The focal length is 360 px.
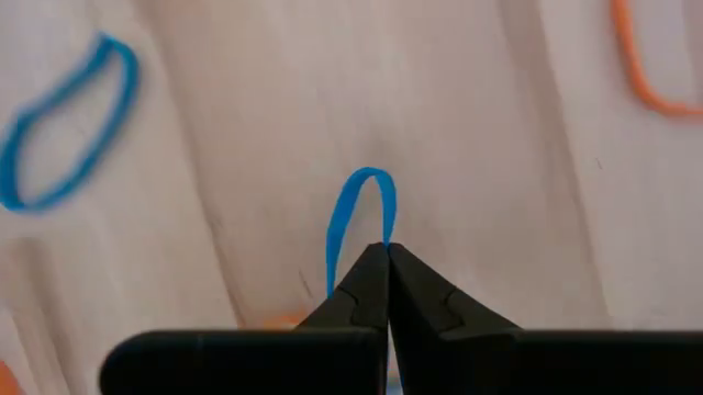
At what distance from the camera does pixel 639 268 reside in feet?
0.422

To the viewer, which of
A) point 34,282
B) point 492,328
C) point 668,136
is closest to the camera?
point 492,328

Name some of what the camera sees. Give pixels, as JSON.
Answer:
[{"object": "blue rubber band", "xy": [360, 214]}]

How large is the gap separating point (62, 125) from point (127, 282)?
0.220 ft

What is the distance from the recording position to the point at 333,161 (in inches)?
5.23

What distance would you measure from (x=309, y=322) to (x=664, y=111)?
0.466ft

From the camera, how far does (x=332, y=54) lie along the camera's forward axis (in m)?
0.130

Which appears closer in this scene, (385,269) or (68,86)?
(385,269)

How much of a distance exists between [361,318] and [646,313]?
0.127 m

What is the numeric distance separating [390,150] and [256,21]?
0.226 ft

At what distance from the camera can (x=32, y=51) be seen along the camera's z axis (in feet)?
0.448

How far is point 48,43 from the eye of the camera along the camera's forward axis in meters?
0.136

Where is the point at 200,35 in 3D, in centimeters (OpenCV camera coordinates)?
(-5.8, -6.2, 13.2)

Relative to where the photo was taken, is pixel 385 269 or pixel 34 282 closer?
pixel 385 269

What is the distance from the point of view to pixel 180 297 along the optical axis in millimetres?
141

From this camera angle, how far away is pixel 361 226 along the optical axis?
0.440 feet

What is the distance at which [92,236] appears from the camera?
0.464ft

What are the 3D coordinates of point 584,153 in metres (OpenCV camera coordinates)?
(0.083, -0.017, 0.127)
